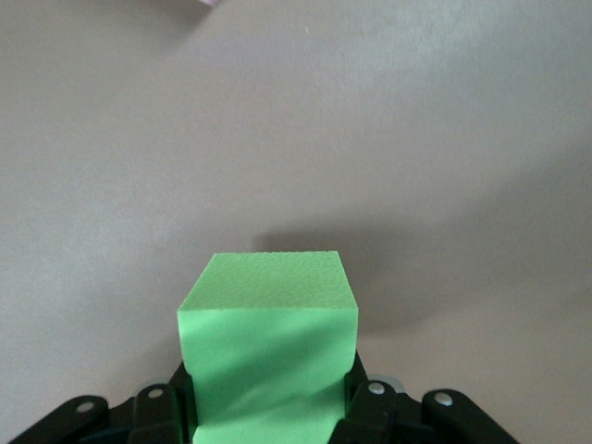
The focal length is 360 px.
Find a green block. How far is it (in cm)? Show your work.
Pixel: (268, 319)
Endpoints: (181, 347), (354, 347)
Size in the image = 354 - 181 = 173 px
Real size ~ 5.5 cm
Depth = focal length * real size / size in the image = 360 * 5.5 / 173 = 11.4 cm
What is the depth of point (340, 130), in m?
0.181
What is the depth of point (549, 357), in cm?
19.4
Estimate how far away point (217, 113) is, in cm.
18.4
